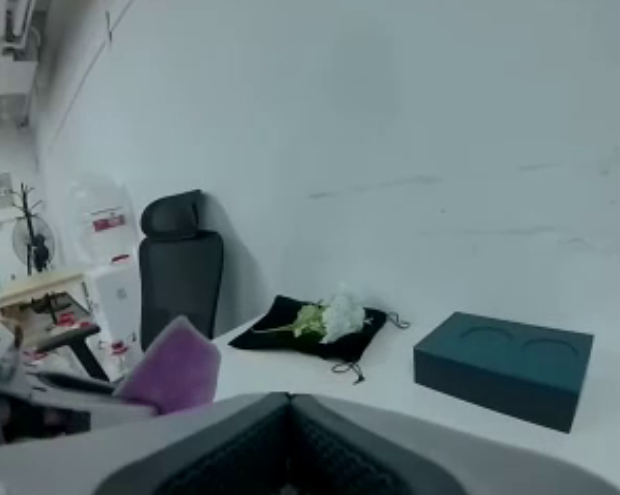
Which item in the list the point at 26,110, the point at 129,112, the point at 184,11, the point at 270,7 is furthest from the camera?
the point at 26,110

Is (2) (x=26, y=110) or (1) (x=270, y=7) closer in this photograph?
(1) (x=270, y=7)

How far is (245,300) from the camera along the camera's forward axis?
1.081 m

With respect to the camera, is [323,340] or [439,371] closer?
[439,371]

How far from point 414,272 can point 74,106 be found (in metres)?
2.584

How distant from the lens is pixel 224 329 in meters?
1.229

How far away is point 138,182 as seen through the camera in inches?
56.34

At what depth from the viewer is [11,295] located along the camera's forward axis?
2.359 m

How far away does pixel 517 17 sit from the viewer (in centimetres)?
41.6

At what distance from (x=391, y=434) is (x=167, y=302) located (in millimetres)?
1205

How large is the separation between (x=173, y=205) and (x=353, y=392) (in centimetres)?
90.3

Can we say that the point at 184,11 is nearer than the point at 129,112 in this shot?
Yes

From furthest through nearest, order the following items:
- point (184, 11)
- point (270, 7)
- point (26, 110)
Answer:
point (26, 110) > point (184, 11) > point (270, 7)

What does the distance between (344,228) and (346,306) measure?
19.4cm

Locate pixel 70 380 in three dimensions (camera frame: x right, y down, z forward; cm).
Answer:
(-19.5, 11.0, 21.3)

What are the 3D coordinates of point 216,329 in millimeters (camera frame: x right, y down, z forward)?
(-387, 342, 1270)

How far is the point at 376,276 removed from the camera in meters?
0.732

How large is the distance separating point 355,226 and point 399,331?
257 millimetres

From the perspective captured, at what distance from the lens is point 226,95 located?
896 millimetres

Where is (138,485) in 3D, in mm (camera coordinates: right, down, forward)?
(-35, 50, 53)

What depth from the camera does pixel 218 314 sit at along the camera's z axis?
4.025 ft

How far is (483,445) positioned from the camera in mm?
72

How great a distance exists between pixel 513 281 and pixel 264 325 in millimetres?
573
